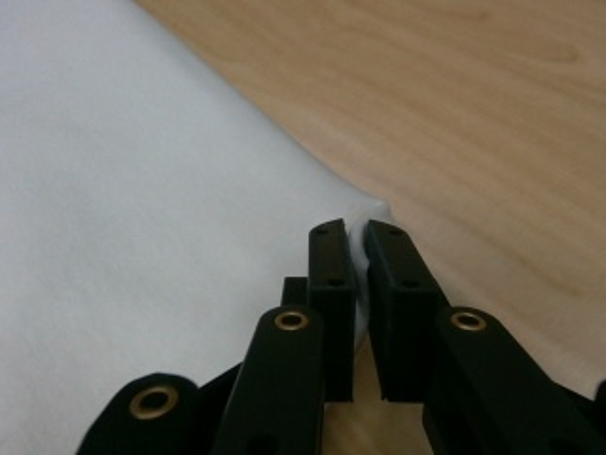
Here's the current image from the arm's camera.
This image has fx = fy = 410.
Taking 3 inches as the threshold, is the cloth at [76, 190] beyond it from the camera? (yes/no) Yes
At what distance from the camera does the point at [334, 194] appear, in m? The depth is 0.117 meters.
